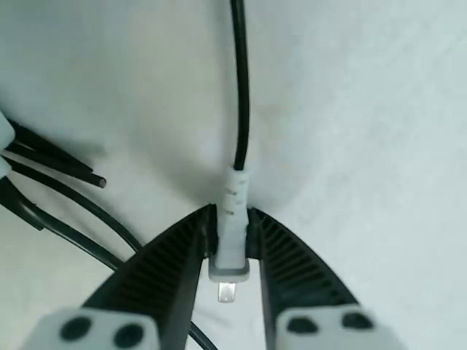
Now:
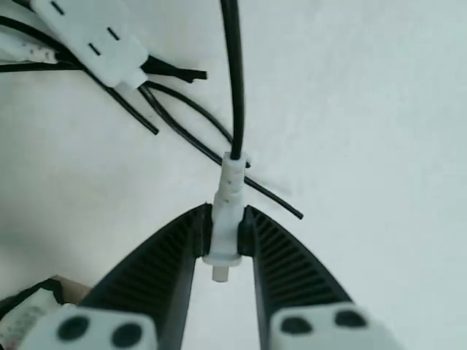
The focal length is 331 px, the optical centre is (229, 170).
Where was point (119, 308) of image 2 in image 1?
on the gripper
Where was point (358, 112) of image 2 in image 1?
[342, 259]
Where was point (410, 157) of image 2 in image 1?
[404, 321]
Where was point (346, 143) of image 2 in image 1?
hidden
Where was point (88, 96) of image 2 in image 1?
out of view
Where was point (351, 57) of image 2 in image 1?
[346, 192]
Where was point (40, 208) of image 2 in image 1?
out of view
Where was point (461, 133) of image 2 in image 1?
out of view
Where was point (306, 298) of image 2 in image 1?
on the gripper
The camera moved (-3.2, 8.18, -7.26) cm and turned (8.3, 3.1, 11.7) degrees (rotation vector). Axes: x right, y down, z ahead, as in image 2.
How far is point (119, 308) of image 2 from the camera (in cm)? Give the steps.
Same point in image 1: it moves with the camera, so can't triangulate
Estimated depth ≈ 8.2 cm
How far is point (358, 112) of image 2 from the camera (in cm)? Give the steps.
Same point in image 1: (342, 259)
Lens distortion: small
Without the rotation = (342, 259) rotated by (-8.3, -3.1, -11.7) degrees = (348, 286)
Parallax in y = 286 - 112 = 174 px
Pixels from centre = 286 - 170 = 116 px
Depth = (focal length × move down - pixels from centre × move ahead) / parallax = (331 × 8.18 - 116 × (-7.26)) / 174 = (2707.58 - (-842.16)) / 174 = 3549.74 / 174 = 20.4 cm
